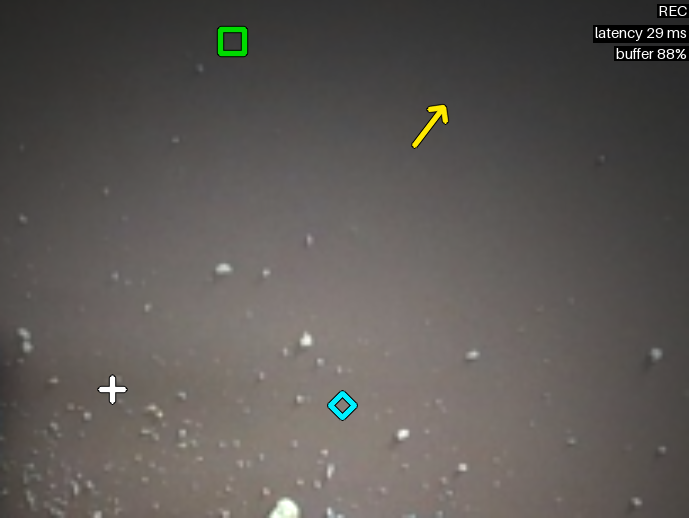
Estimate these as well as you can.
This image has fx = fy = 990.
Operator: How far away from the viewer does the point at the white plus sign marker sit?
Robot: 46.8 centimetres
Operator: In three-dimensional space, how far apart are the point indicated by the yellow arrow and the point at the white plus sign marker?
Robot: 21.1 centimetres
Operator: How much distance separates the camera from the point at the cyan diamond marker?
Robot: 49.6 centimetres
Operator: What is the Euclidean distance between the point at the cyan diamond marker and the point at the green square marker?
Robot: 18.3 centimetres
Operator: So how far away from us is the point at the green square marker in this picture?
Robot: 47.9 centimetres
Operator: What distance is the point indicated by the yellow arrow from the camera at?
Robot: 50.4 centimetres
